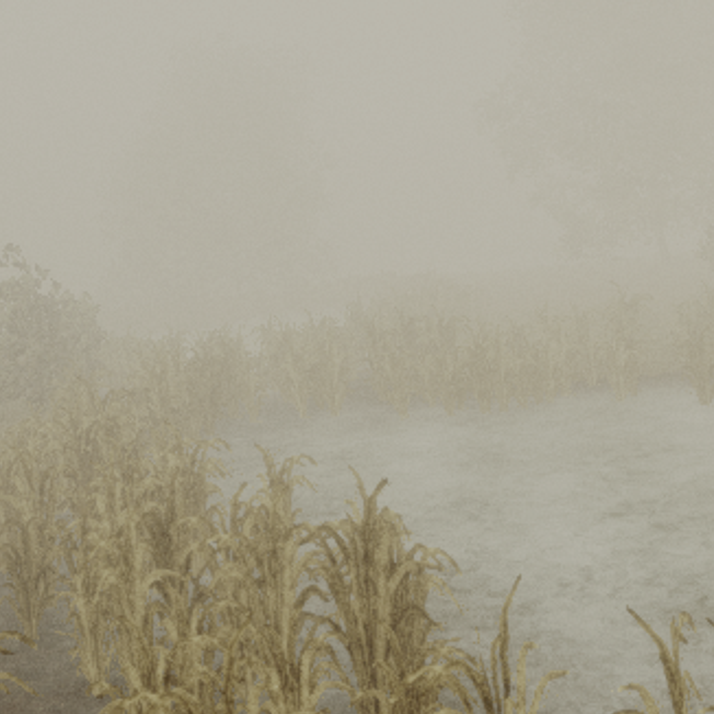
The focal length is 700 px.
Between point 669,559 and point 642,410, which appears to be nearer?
point 669,559

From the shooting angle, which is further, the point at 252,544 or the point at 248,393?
the point at 248,393

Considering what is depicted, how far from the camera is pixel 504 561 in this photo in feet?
29.0

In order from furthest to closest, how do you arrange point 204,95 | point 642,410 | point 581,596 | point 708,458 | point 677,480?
1. point 204,95
2. point 642,410
3. point 708,458
4. point 677,480
5. point 581,596

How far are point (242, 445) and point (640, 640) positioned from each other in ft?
29.3

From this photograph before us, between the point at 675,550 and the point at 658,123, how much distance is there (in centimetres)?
3084

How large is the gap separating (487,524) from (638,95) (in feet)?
95.1

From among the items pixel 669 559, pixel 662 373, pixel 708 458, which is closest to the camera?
pixel 669 559

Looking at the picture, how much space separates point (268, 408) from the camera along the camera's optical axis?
692 inches

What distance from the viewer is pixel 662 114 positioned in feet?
105

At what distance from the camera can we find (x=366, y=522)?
5.49 meters

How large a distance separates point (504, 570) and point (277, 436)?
7.21 meters

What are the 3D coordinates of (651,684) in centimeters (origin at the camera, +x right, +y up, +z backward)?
(233, -258, -656)

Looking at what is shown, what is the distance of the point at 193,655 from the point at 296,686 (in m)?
1.02

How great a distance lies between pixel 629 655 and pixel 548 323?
10224mm

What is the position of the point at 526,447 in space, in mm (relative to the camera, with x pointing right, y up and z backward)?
(2788, -1429, -12797)

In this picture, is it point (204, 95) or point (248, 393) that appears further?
point (204, 95)

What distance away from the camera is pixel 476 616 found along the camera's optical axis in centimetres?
773

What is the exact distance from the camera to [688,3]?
32.7 metres
